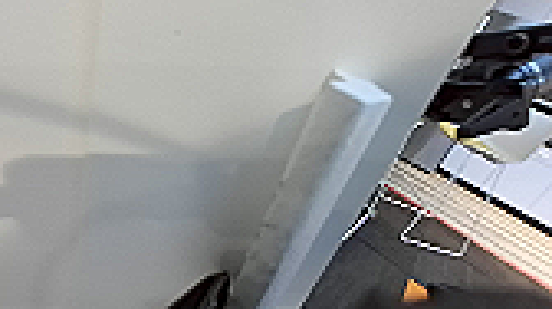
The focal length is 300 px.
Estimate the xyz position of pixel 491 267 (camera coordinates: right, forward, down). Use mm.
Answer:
(1598, 2133, 768)

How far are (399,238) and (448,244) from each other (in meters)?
0.472

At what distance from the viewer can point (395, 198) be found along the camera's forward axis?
8.353 feet

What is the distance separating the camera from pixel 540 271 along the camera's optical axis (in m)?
2.283

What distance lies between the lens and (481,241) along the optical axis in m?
2.378

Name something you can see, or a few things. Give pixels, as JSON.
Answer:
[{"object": "door handle", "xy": [317, 189]}]

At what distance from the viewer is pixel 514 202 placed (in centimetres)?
306.6

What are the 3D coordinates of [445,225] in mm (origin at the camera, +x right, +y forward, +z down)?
(1452, 2460, 524)

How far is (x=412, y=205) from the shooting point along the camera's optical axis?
8.392 ft

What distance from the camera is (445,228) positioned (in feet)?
7.922

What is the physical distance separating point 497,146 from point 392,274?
117.8 centimetres

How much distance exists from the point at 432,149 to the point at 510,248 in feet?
4.082

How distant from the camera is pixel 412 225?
2.241m

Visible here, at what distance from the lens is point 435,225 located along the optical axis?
239.8 centimetres
